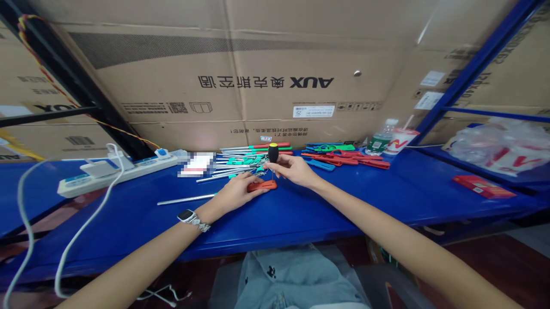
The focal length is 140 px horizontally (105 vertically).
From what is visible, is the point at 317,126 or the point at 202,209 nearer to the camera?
the point at 202,209

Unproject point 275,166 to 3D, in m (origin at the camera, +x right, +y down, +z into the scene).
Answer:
(-0.009, 0.036, 0.310)

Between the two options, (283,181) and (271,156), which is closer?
(271,156)

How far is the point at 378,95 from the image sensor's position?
0.47 metres

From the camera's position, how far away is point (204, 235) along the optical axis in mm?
249

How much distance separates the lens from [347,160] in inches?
18.93

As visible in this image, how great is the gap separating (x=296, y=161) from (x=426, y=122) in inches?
26.66

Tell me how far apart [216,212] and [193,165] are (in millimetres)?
273

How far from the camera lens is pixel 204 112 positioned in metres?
0.43

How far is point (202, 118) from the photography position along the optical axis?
449 millimetres

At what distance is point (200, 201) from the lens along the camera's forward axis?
359 millimetres

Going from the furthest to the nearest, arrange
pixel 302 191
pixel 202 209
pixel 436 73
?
pixel 436 73, pixel 302 191, pixel 202 209

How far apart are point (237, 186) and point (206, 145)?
12.65 inches

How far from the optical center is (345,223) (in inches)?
11.90

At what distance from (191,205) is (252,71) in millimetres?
497

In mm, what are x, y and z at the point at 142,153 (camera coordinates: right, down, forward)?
(-494, -5, 499)

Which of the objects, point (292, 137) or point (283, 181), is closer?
point (283, 181)

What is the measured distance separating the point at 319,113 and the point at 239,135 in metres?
0.30

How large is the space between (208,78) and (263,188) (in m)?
0.41

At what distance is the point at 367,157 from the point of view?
1.689ft

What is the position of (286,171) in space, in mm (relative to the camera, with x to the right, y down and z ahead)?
(15, 49, 301)

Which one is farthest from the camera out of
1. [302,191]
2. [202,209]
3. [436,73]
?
[436,73]

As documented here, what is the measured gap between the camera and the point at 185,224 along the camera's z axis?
0.23m
